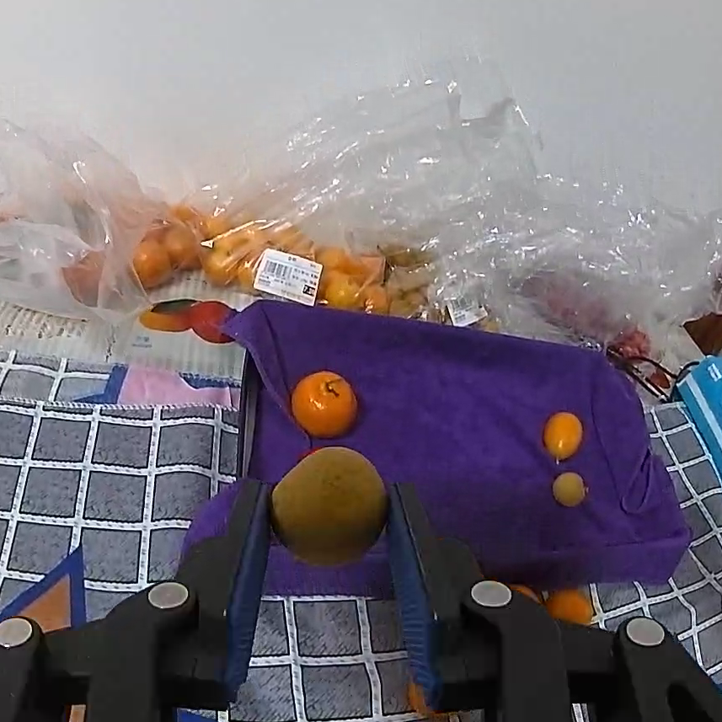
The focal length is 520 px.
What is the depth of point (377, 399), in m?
0.385
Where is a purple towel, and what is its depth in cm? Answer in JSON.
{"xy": [454, 405], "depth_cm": 39.7}
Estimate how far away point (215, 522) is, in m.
0.251
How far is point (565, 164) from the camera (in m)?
0.484
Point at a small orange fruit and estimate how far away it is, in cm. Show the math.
Pixel: (323, 402)
Opposite edges: (291, 404), (356, 404)
Size in the image = 356 − 291 = 65 px
Real size ≈ 4.2 cm
Distance = focal length × real size ÷ size in the image = 520 × 4.2 ÷ 65 = 33.6 cm
